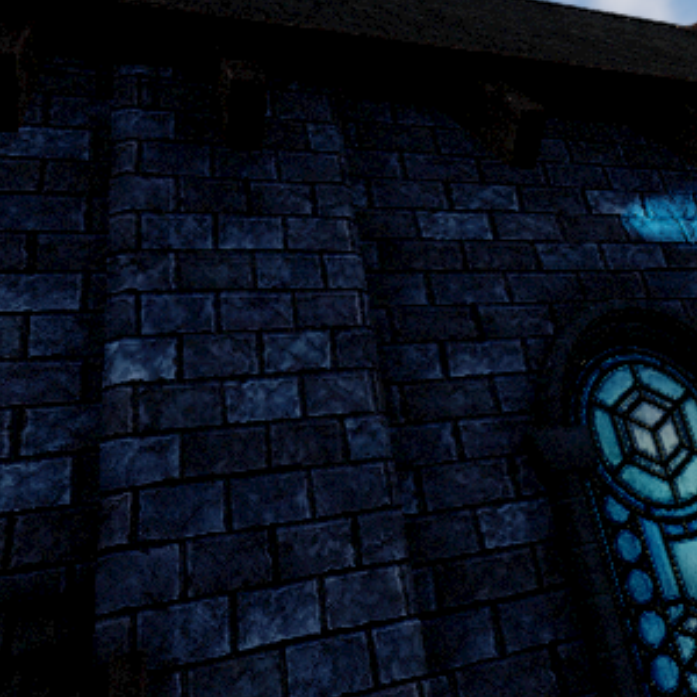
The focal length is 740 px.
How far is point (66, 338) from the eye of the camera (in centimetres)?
316

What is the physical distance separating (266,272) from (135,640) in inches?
54.0

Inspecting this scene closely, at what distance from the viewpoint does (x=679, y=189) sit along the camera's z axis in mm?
4399

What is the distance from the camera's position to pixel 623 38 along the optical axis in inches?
229

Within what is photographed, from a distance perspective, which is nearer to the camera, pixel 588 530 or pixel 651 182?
pixel 588 530

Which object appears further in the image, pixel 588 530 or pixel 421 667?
pixel 588 530

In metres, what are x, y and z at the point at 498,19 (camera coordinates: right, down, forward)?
(1.16, -2.58, 5.41)

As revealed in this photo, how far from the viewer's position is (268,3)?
4.02 m

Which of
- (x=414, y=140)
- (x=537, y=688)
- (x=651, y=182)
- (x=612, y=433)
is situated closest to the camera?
(x=537, y=688)

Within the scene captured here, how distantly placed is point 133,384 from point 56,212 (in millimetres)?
943

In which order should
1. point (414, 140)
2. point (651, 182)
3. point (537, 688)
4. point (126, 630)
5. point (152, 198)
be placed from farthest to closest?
point (651, 182), point (414, 140), point (152, 198), point (537, 688), point (126, 630)

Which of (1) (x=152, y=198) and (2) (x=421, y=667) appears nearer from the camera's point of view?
(2) (x=421, y=667)

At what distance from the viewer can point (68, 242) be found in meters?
3.32

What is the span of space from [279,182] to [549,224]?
1.54 m

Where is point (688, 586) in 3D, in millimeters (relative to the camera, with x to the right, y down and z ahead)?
(1548, 1068, 3353)

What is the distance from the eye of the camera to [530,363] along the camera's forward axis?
361 cm

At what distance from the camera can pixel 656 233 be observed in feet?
13.7

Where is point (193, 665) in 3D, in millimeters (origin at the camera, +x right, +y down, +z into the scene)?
(-442, 952, 2628)

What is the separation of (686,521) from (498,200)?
1.88 metres

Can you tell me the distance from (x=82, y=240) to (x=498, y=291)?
1.91 meters

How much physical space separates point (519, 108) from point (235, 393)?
1.77 metres

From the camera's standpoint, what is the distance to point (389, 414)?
333 centimetres

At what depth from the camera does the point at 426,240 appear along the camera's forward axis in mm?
3760
